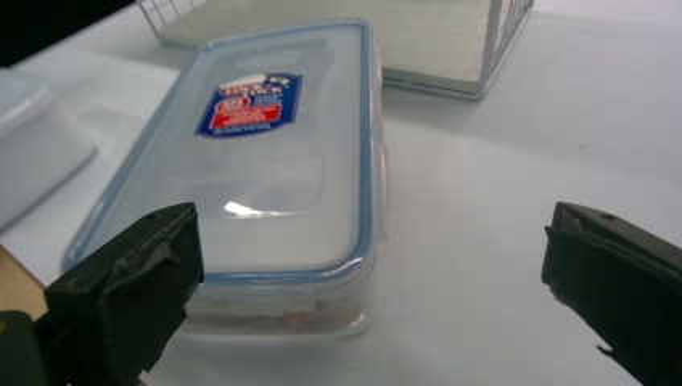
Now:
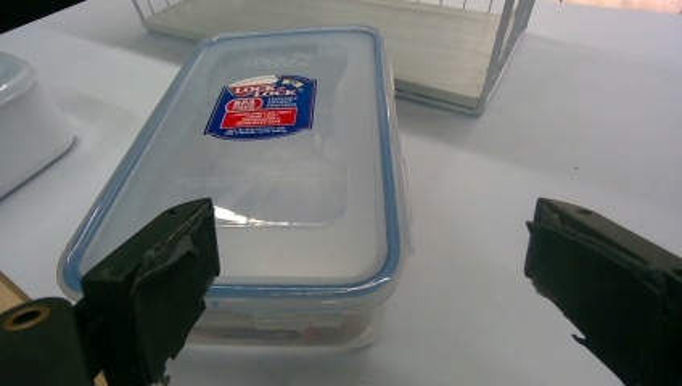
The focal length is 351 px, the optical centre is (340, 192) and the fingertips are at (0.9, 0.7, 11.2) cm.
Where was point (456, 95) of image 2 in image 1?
[454, 81]
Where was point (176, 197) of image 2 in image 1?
[166, 195]
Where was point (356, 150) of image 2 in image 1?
[336, 141]
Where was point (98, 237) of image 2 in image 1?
[98, 233]
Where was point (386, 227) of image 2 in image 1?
[360, 213]
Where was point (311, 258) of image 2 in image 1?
[287, 245]
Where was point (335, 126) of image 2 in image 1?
[318, 119]
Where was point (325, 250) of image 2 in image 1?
[301, 237]
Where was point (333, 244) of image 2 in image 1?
[309, 231]
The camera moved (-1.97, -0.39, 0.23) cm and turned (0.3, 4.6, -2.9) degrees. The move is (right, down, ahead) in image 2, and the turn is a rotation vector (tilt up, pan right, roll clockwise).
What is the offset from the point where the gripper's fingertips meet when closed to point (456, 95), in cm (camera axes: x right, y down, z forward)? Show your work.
In image 1: (454, 81)
Lens distortion: small
Without the rotation = (454, 81) rotated by (-0.3, -4.6, 2.9) degrees = (429, 91)
Disparity in x = 429 - 456 = -27 px
Pixels from centre = 429 - 340 = 89 px
Depth = (focal length * move right - pixels from centre * move ahead) / disparity = (351 * (-1.97) - 89 * 0.23) / (-27) = (-691.47 - 20.47) / (-27) = -711.94 / (-27) = 26.4 cm
Right of the camera = (x - centre x) * depth / focal length = (456 - 340) * 26.4 / 351 = 8.7 cm
Down from the camera = (y - centre y) * depth / focal length = (95 - 192) * 26.4 / 351 = -7.3 cm
From the fingertips = (right, down, depth) - fingertips = (8.7, -7.3, 26.4) - (0.9, 0.7, 11.2) = (7.8, -8.0, 15.2) cm
Between the fingers? no
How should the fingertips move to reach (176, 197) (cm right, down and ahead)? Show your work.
In image 1: (166, 195)
Lens distortion: small
Without the rotation = (166, 195) rotated by (-0.3, -4.6, 2.9) degrees = (129, 187)
Disparity in x = 129 - 176 = -47 px
Pixels from centre = 129 - 340 = -211 px
Depth = (focal length * move right - pixels from centre * move ahead) / disparity = (351 * (-1.97) - (-211) * 0.23) / (-47) = (-691.47 - (-48.53)) / (-47) = -642.94 / (-47) = 13.7 cm
Right of the camera = (x - centre x) * depth / focal length = (176 - 340) * 13.7 / 351 = -6.4 cm
Down from the camera = (y - centre y) * depth / focal length = (197 - 192) * 13.7 / 351 = 0.2 cm
From the fingertips = (right, down, depth) - fingertips = (-6.4, 0.2, 13.7) - (0.9, 0.7, 11.2) = (-7.3, -0.5, 2.5) cm
Between the fingers? no
